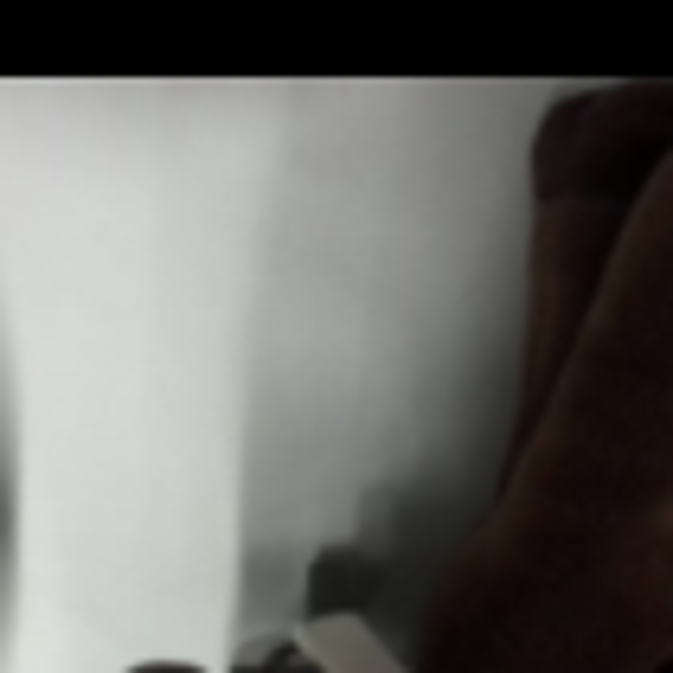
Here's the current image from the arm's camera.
What's the depth to the surface at x=342, y=291? Reply in plain English. -> The distance between the camera and the surface at x=342, y=291 comes out to 14.7 cm.
How far away from the viewer does the surface at x=16, y=592 sit? Reply in plain English. -> The z-distance from the camera to the surface at x=16, y=592 is 15.9 cm.
Depth to the surface at x=394, y=285, please. Reply in plain English. -> The photo places the surface at x=394, y=285 at a depth of 14.6 cm.
The surface at x=394, y=285 to the surface at x=342, y=291, how far? Reply in plain English. -> The straight-line distance between the surface at x=394, y=285 and the surface at x=342, y=291 is 0.9 cm.
What's the camera depth reading for the surface at x=368, y=304? Reply in plain English. -> From where the picture was taken, the surface at x=368, y=304 is about 14.7 cm away.
How far do you reckon the surface at x=16, y=592 is from the surface at x=233, y=118? Reply in plain English. -> The surface at x=16, y=592 and the surface at x=233, y=118 sit about 10.6 cm from each other.
How far does the surface at x=67, y=144 lie from the point of view of this shot? Reply in plain English. -> In camera coordinates, the surface at x=67, y=144 has a depth of 14.9 cm.
